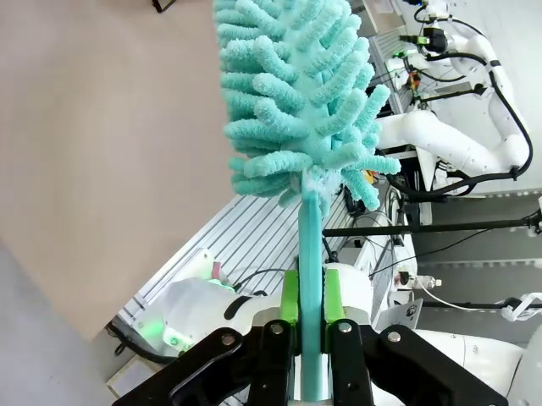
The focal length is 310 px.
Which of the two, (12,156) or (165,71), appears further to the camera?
(165,71)

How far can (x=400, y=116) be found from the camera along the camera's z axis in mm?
964

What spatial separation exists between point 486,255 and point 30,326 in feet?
12.551

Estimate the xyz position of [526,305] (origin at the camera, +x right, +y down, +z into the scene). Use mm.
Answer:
(1116, 433, 964)

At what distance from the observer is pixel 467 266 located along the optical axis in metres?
2.860

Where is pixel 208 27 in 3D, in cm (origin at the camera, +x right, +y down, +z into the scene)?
(-12.9, -36.5, 54.0)

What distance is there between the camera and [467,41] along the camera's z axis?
833mm

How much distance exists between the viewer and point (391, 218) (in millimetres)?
1276

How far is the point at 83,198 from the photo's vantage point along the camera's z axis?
1.200 ft

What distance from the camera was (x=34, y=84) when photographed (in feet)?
0.993

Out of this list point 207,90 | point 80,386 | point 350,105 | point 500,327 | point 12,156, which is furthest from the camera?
point 500,327

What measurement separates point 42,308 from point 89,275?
869 mm

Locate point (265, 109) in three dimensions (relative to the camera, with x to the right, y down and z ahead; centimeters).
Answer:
(-0.3, -3.9, 11.8)

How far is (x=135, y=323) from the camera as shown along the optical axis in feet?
1.771

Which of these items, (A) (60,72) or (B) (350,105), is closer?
(B) (350,105)

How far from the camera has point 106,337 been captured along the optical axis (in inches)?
42.28

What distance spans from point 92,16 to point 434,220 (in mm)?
4201

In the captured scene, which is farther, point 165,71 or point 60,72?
point 165,71

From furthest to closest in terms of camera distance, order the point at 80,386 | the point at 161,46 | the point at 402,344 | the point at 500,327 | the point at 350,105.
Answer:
the point at 500,327
the point at 80,386
the point at 161,46
the point at 350,105
the point at 402,344

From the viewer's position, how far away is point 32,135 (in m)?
0.308

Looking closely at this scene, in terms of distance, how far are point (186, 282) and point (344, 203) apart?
771 mm

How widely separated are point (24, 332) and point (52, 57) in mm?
1048

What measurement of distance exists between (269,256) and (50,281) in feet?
1.992
